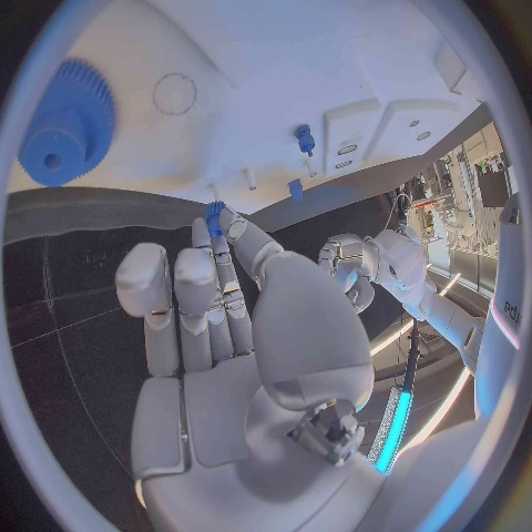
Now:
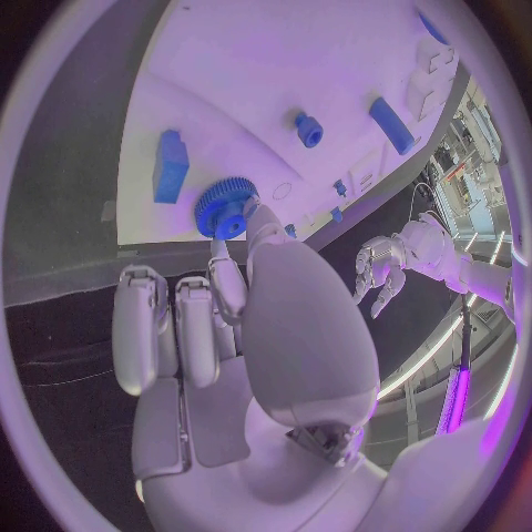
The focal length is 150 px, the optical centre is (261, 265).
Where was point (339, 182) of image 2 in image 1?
[306, 129]
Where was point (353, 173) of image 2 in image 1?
[331, 123]
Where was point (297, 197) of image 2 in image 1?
[224, 129]
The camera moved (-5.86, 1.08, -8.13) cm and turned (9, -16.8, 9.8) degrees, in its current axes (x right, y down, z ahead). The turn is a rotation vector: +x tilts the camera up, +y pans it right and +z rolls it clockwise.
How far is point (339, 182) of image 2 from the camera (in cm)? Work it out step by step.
Match in image 1: (306, 129)
Lens distortion: too large to triangulate
Estimated depth ≈ 19.0 cm
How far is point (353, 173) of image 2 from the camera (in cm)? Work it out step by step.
Match in image 1: (331, 123)
Lens distortion: too large to triangulate
Estimated depth ≈ 17.6 cm
